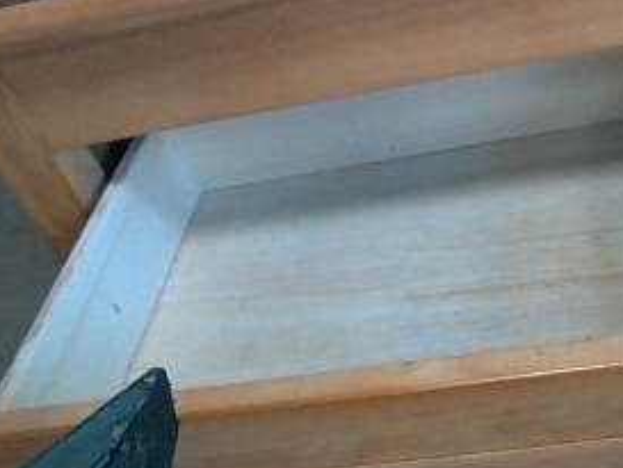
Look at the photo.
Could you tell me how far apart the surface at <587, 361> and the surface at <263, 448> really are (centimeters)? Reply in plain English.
Measured point to point, the surface at <587, 361> and the surface at <263, 448> are 12.7 cm apart.
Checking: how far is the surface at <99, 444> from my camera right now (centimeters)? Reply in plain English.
The depth of the surface at <99, 444> is 9.1 cm.
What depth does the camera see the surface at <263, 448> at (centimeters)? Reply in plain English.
The range from the camera to the surface at <263, 448> is 34.9 cm.
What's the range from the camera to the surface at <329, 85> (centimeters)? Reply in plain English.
Seen from the camera, the surface at <329, 85> lies at a depth of 46.1 cm.
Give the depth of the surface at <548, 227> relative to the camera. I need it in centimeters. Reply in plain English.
The distance between the camera and the surface at <548, 227> comes out to 50.0 cm.
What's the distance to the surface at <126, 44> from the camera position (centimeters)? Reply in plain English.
The z-distance from the camera to the surface at <126, 44> is 46.6 cm.
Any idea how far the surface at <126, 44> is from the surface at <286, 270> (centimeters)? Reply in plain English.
The vector from the surface at <126, 44> to the surface at <286, 270> has a length of 16.4 cm.
